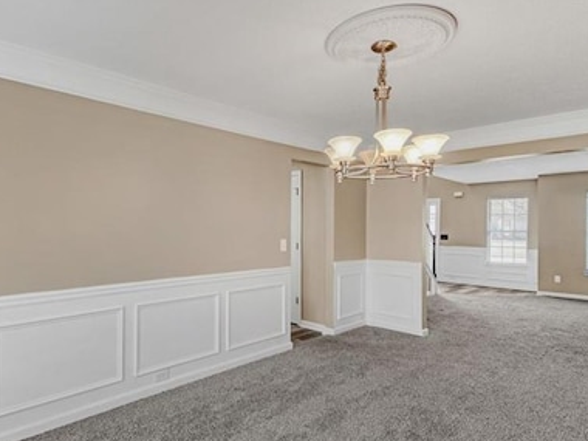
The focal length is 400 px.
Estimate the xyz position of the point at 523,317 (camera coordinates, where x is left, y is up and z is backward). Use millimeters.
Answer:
(-3409, -1471, -6284)

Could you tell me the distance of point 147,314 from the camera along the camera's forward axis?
3184mm

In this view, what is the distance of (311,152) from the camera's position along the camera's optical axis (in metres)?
4.85

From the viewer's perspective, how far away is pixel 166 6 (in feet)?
6.67

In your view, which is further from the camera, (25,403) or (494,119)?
(494,119)

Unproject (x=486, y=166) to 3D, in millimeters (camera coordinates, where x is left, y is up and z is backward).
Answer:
(-3247, 919, -7126)

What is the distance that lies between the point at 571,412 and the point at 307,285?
3.03m

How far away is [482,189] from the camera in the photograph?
9.58 m

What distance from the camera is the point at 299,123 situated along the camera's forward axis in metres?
4.36

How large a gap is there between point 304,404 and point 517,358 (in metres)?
2.59

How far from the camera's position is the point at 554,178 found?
8170mm

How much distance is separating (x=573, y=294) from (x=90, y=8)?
29.5 feet

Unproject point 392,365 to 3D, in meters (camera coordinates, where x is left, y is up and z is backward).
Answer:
(-0.95, -1.44, -4.02)

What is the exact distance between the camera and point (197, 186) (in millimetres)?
3574

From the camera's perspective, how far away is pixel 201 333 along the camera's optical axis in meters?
3.59

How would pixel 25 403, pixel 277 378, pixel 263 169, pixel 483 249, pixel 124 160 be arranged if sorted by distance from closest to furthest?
pixel 25 403 < pixel 124 160 < pixel 277 378 < pixel 263 169 < pixel 483 249

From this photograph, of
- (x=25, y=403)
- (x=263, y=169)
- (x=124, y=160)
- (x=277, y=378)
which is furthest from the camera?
(x=263, y=169)

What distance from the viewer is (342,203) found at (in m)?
5.31

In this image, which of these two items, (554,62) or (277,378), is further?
(277,378)

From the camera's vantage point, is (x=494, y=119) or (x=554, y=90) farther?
(x=494, y=119)

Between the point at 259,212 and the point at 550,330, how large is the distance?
4283 millimetres

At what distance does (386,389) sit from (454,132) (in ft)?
10.0

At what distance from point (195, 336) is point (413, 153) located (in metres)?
2.41
